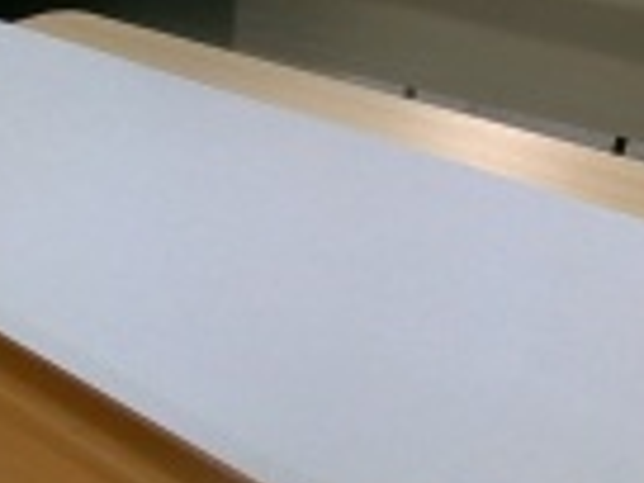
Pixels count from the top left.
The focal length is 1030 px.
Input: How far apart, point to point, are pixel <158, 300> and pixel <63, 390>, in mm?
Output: 70
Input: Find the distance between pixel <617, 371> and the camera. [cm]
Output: 33.9
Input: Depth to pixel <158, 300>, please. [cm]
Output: 36.6
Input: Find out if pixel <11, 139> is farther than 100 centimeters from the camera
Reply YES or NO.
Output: NO
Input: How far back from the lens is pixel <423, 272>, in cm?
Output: 39.2
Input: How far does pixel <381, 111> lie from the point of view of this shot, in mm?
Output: 586
